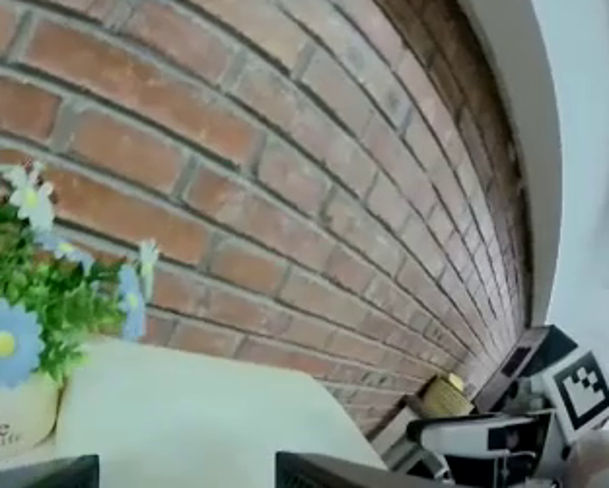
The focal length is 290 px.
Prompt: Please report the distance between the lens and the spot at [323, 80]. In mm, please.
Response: Roughly 348 mm.

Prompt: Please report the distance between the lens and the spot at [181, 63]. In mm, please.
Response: Roughly 246 mm.

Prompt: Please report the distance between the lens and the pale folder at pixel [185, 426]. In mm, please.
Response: Roughly 167 mm.

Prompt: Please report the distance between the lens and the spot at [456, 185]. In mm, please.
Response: Roughly 608 mm.

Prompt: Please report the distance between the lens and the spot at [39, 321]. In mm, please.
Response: Roughly 94 mm.

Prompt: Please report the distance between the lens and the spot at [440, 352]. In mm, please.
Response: Roughly 969 mm.

